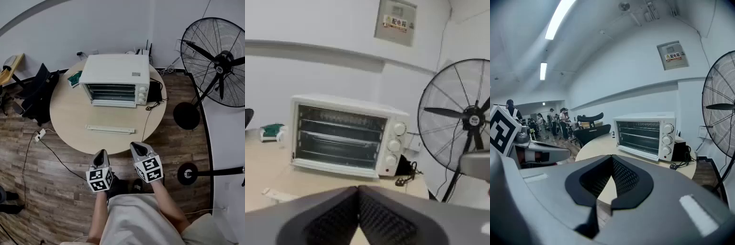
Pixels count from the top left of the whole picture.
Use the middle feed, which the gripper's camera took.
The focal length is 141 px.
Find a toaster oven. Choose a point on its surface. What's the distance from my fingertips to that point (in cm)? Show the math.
Where the fingertips would meet: at (362, 184), depth ≈ 11.0 cm
Toaster oven: at (345, 135), depth ≈ 53.4 cm
Ahead = object depth - fingertip depth = 53.4 - 11.0 = 42.4 cm
Right of the fingertips ≈ -3.5 cm
Down from the fingertips ≈ 1.0 cm
Distance = √(ahead² + right² + down²) = √(42.4² + (-3.5)² + 1.0²) = 42.6 cm
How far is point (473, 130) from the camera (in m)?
0.75
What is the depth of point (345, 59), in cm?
147.6
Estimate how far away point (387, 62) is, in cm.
146.6
